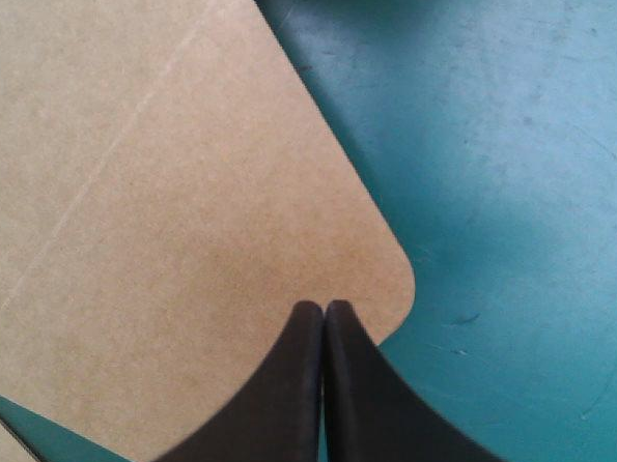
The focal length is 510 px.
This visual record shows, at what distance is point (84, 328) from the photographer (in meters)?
0.180

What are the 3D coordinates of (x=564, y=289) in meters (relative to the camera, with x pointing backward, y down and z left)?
(-0.153, 0.017, -0.076)

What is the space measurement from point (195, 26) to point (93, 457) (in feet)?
0.513

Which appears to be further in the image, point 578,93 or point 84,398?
point 84,398

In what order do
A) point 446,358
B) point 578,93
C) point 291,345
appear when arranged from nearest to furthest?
point 291,345, point 578,93, point 446,358

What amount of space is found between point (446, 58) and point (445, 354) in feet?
0.297

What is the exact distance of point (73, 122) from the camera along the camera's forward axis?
15.9cm

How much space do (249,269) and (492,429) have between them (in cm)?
9.3

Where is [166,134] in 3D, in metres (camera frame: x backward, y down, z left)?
(-0.155, -0.029, 0.043)

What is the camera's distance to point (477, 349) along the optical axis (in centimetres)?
16.2

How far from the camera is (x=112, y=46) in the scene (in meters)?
0.149

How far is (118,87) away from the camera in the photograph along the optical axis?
0.502 feet

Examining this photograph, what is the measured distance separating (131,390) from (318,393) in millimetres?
114

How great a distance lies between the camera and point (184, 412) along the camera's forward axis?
18.2cm

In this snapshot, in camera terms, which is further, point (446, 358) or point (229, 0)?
point (446, 358)

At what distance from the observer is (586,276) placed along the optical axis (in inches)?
5.94

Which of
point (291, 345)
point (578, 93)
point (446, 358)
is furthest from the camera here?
point (446, 358)

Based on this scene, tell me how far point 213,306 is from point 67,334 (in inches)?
2.11

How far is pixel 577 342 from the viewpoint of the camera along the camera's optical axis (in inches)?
6.14

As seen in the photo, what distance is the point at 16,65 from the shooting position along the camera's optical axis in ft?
0.513

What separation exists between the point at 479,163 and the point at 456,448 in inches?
3.89

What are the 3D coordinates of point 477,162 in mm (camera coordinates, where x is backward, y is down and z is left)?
(-148, -20, -49)

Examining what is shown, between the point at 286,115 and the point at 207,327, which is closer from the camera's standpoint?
the point at 286,115
